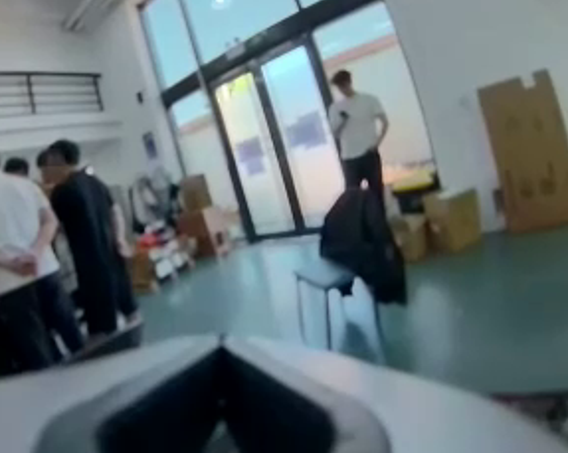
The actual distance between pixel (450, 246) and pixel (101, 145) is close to 502.4 cm.
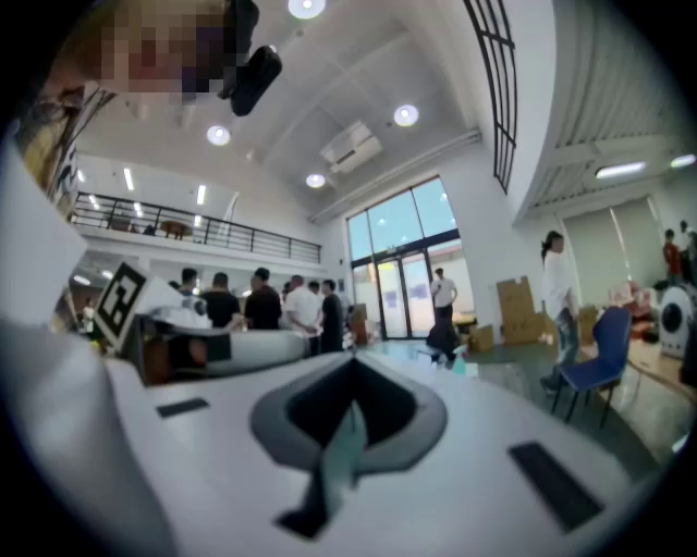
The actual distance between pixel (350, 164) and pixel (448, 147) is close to 266.4 cm.
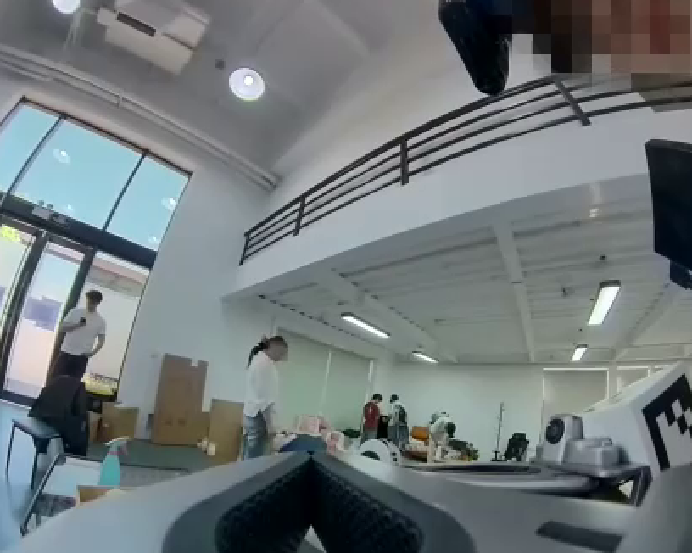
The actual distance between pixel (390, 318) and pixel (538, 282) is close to 206.5 cm.
